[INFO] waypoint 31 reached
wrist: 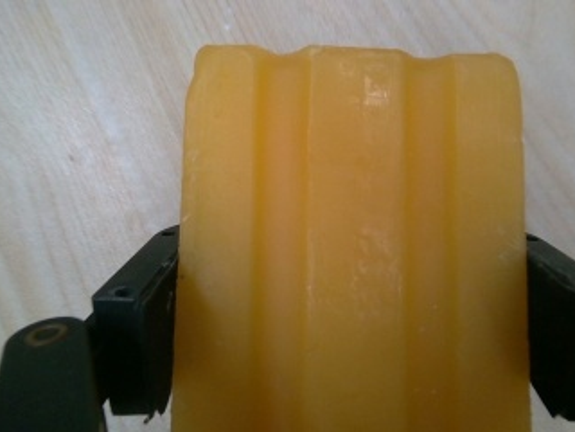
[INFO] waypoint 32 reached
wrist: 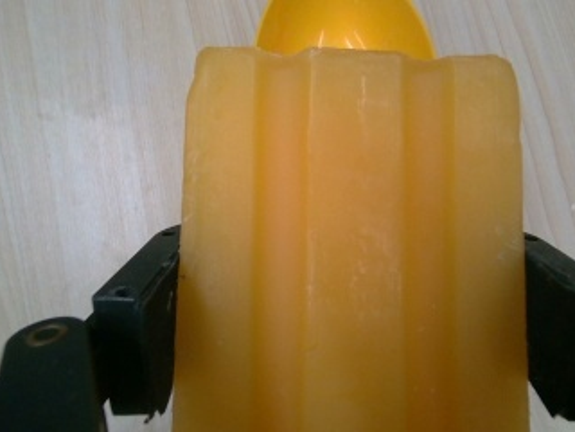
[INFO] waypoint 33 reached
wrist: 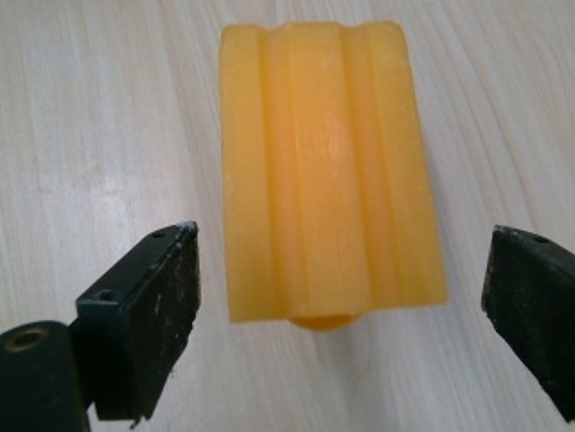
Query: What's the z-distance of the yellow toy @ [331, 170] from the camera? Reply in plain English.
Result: About 132 millimeters from the camera.
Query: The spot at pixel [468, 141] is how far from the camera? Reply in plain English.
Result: Around 230 millimeters.
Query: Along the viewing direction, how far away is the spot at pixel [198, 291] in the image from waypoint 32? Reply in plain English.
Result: 76 millimeters or so.
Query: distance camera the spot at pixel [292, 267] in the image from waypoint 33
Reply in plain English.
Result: The depth is 125 millimeters.
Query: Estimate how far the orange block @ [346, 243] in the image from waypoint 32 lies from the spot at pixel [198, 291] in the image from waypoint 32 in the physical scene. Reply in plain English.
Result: The distance is about 30 millimeters.
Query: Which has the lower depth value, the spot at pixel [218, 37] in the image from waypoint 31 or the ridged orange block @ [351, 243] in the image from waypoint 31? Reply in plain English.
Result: The closer one is the ridged orange block @ [351, 243] in the image from waypoint 31.
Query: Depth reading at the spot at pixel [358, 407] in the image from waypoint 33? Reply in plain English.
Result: Its depth is about 196 millimeters.
